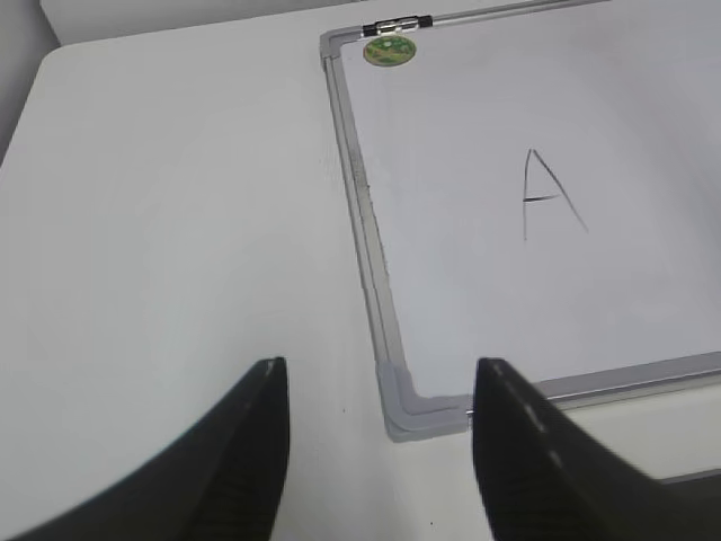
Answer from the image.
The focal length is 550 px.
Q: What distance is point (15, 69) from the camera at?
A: Estimated at 619 millimetres.
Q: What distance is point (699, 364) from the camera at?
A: Estimated at 350 millimetres.
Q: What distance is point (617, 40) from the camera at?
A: Estimated at 563 millimetres.
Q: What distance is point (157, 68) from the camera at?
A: Estimated at 609 millimetres.
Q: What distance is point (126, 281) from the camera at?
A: Estimated at 434 millimetres.
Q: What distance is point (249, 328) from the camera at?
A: Estimated at 399 millimetres.
